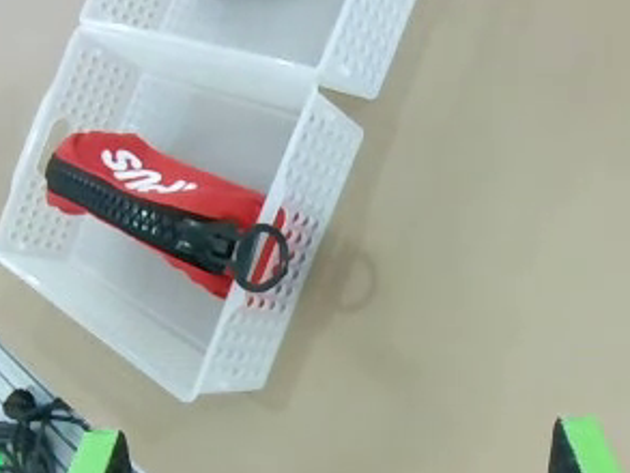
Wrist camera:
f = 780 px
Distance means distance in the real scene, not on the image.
spatial distance the spot at pixel (239, 136) to the spot at pixel (362, 256)	6.0 inches
the spot at pixel (112, 319) distance to camera	22.3 inches
the spot at pixel (239, 136)/the spot at pixel (362, 256) farther from lens	the spot at pixel (239, 136)
the spot at pixel (168, 218) compared to the spot at pixel (121, 377), nearer	the spot at pixel (168, 218)
range to the spot at pixel (267, 409)	20.6 inches
the spot at pixel (394, 117) distance to camera	20.1 inches
real distance the spot at pixel (394, 117) to the spot at pixel (267, 409)	8.4 inches
